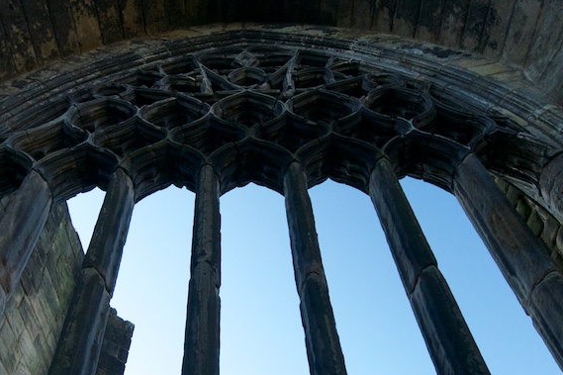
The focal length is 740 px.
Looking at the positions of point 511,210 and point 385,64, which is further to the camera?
point 385,64

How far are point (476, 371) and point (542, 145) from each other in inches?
96.7

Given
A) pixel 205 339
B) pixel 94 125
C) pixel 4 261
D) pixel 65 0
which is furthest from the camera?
pixel 65 0

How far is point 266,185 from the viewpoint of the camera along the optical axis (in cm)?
532

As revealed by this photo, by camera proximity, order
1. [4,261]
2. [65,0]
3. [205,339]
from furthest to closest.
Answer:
[65,0] > [4,261] > [205,339]

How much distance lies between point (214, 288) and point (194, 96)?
2686 millimetres

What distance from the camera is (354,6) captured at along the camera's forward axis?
24.5 feet

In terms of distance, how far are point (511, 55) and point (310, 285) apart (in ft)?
11.5

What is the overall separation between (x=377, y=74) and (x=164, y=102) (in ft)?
6.22

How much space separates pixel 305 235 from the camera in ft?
13.7

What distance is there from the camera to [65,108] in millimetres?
5931

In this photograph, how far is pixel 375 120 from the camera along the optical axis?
5659 millimetres

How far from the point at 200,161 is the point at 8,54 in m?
2.31

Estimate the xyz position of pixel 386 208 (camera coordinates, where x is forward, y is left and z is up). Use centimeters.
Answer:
(459, -65, -13)

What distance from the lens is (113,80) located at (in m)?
6.58

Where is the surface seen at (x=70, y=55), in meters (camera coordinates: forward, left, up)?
(6.87, 1.95, 1.21)

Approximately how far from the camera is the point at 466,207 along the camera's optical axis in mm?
4779

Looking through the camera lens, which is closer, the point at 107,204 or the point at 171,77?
the point at 107,204

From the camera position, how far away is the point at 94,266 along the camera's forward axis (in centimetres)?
382

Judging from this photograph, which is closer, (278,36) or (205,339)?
(205,339)

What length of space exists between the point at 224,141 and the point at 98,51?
7.13 feet

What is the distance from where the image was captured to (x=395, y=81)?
20.7ft

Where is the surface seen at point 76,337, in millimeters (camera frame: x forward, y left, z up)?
(3226, 910, -667)
